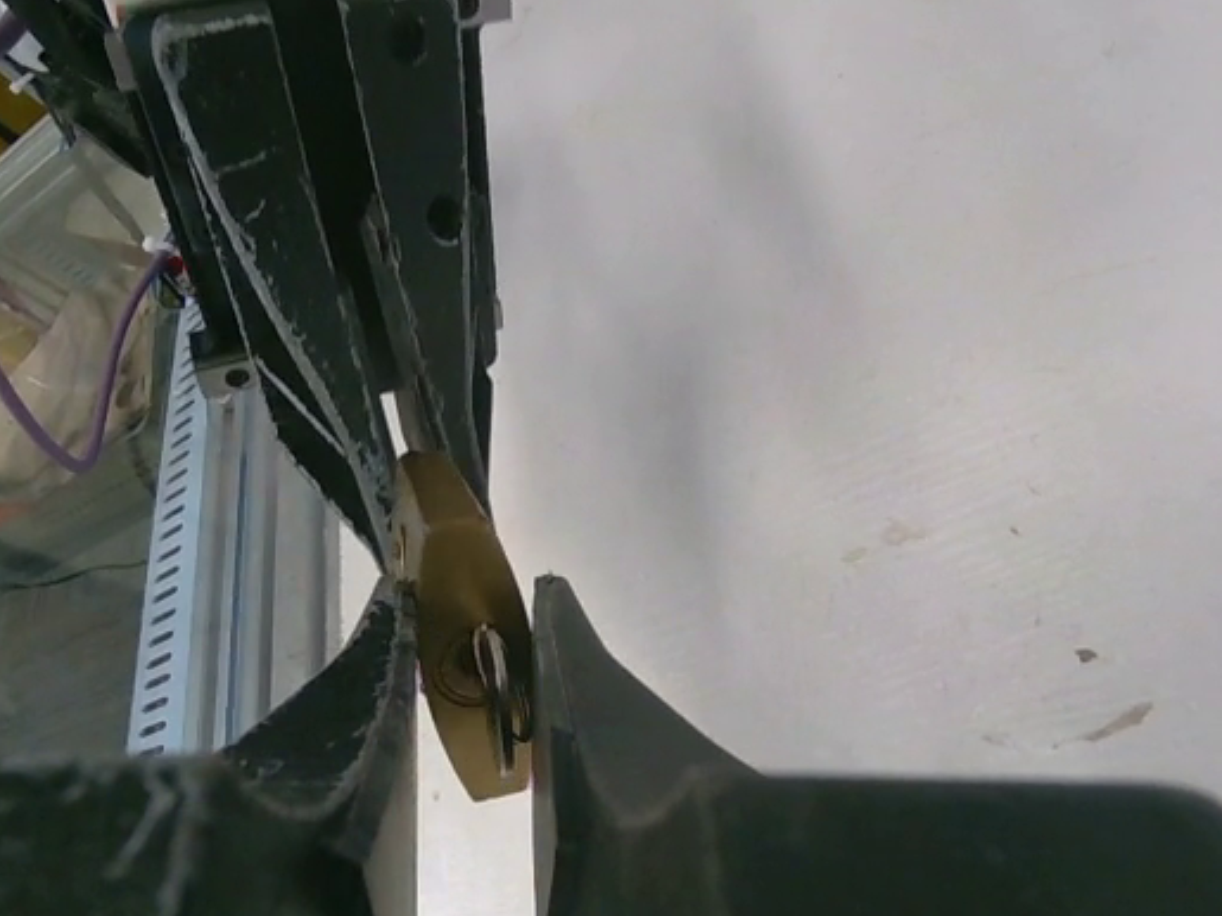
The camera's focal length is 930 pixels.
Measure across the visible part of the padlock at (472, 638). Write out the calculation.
Physical size ≈ 5.7 cm
Edges: (438, 451), (502, 796)
Size in the image = √((502 - 438)² + (796 - 451)²) = 351 px
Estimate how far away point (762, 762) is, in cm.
24.9
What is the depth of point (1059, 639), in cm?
22.2
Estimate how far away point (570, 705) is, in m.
0.092
